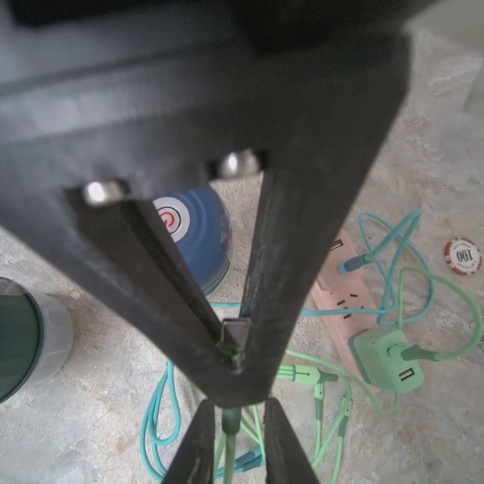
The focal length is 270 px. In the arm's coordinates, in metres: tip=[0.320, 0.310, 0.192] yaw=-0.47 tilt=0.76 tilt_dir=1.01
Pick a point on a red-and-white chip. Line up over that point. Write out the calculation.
Red-and-white chip: pixel (463, 254)
Spot straight below the gripper: (222, 368)
Error right in the image ≈ 0.270 m
Error up in the image ≈ 0.115 m
Image right, in the arm's axes = (cos(yaw), sin(yaw)) = (cos(-0.47), sin(-0.47)) = (0.892, -0.453)
Image up, in the arm's axes = (-sin(yaw), cos(yaw)) = (0.453, 0.892)
Move = error right · image right + error up · image up = 0.270 · (0.892, -0.453) + 0.115 · (0.453, 0.892) = (0.293, -0.020) m
Target = tip + move = (0.320, 0.310) + (0.293, -0.020) = (0.613, 0.290) m
Length of the move = √(0.293² + (-0.020)²) = 0.294 m
Lined up before moving (within 0.02 m)? 0.294 ≥ 0.02, so no
